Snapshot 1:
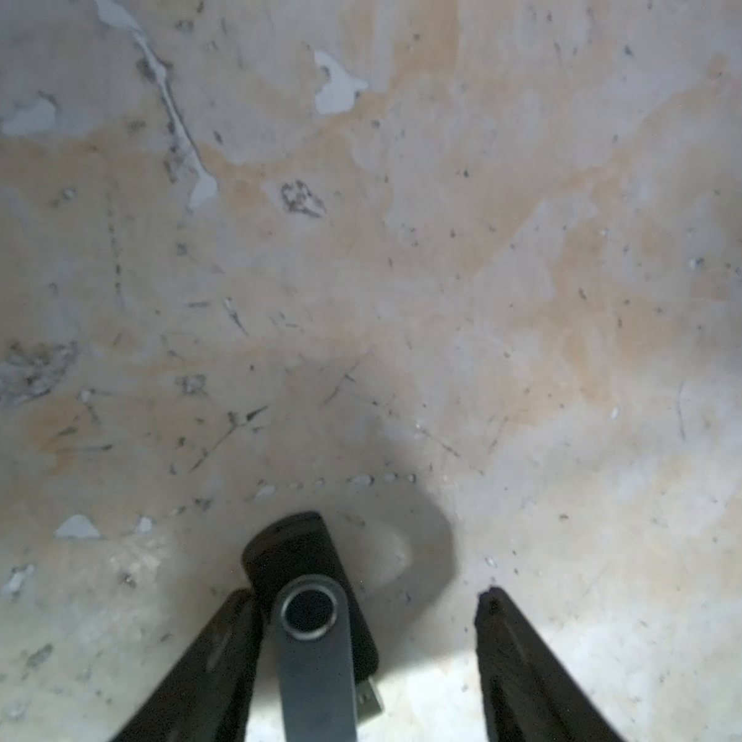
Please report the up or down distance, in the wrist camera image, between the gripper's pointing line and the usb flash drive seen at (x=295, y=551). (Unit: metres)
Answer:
Up: 0.016 m.
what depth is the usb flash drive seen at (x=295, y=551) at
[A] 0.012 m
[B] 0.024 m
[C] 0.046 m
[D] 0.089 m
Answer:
[D] 0.089 m
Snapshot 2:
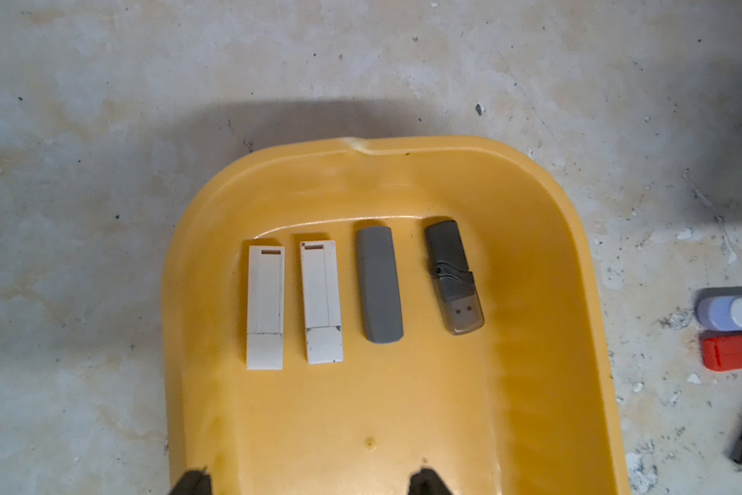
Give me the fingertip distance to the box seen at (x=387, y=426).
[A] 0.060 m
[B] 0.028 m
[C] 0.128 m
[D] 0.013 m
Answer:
[C] 0.128 m
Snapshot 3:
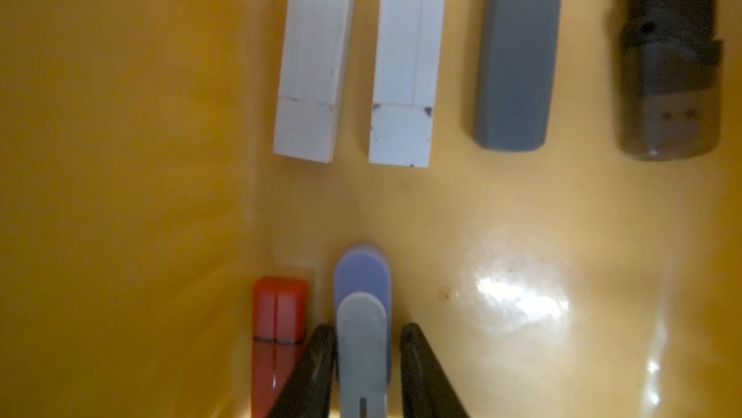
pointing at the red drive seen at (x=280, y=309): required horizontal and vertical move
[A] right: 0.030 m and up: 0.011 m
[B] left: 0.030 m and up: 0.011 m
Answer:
[B] left: 0.030 m and up: 0.011 m
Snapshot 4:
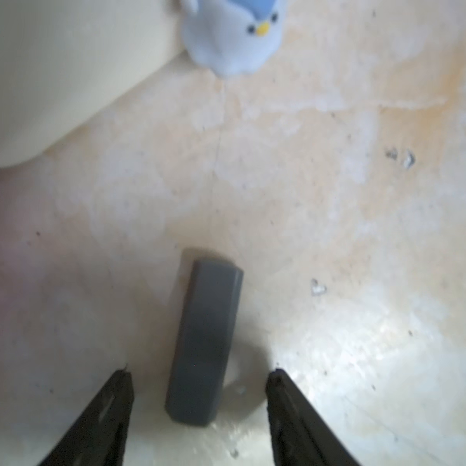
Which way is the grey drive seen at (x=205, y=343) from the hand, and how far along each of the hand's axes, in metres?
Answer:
Left: 0.000 m, up: 0.015 m and forward: 0.003 m.
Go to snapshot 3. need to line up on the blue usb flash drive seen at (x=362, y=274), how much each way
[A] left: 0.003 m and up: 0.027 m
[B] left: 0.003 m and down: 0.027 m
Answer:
[A] left: 0.003 m and up: 0.027 m
